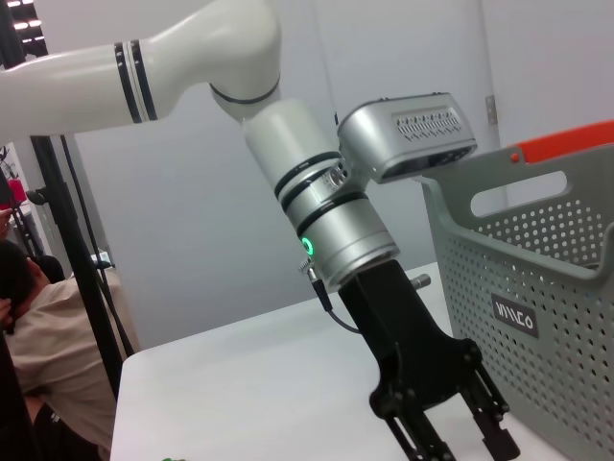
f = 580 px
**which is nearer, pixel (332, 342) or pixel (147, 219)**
pixel (332, 342)

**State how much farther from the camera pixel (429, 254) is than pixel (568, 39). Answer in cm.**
26.8

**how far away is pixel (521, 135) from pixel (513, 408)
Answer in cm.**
50.3

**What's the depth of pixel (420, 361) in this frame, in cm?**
38.3

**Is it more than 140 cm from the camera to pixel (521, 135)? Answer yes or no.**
no

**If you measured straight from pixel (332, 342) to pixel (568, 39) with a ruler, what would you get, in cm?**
47.7

